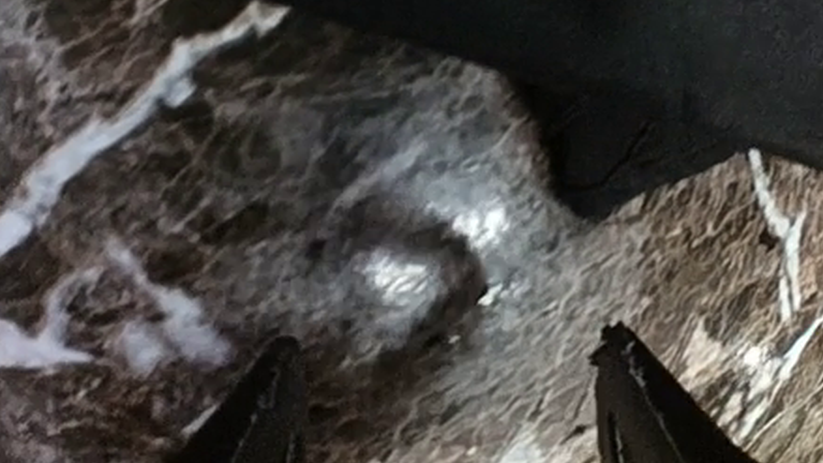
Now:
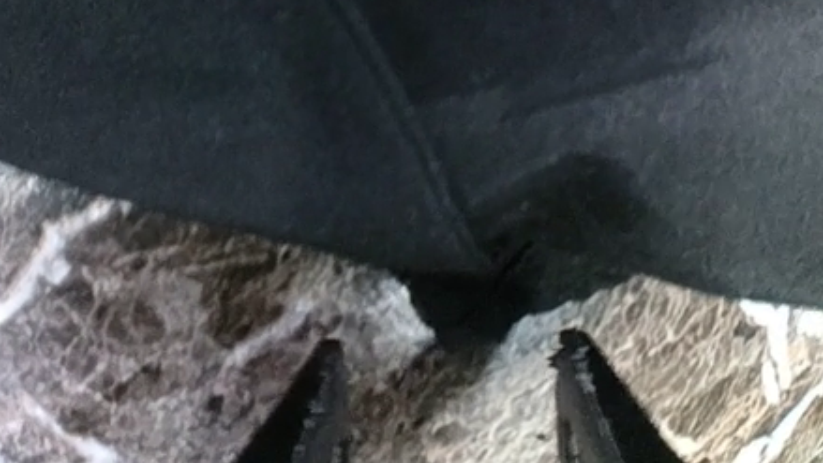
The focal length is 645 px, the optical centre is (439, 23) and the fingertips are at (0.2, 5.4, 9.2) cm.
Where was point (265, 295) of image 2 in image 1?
[381, 133]
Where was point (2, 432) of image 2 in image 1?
[75, 282]
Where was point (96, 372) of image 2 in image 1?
[198, 208]
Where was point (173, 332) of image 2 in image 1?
[288, 167]
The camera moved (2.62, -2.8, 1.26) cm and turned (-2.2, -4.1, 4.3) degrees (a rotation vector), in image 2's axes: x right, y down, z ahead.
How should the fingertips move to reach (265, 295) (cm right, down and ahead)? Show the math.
In image 1: (381, 133)
Lens distortion: too large to triangulate
Depth by eye ~ 9.1 cm
Right of the camera ~ -2.7 cm
Down from the camera ~ 4.2 cm
Offset = (right, down, depth) - fingertips = (-2.7, 4.2, 9.1) - (0.2, 5.4, 9.2) = (-2.9, -1.2, -0.1) cm
Between the fingers? maybe
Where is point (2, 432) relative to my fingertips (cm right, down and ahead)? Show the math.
In image 1: (75, 282)
Lens distortion: too large to triangulate
Depth by eye ~ 7.5 cm
Right of the camera ~ -7.3 cm
Down from the camera ~ 6.8 cm
Offset = (right, down, depth) - fingertips = (-7.3, 6.8, 7.5) - (0.2, 5.4, 9.2) = (-7.5, 1.4, -1.7) cm
Between the fingers? no
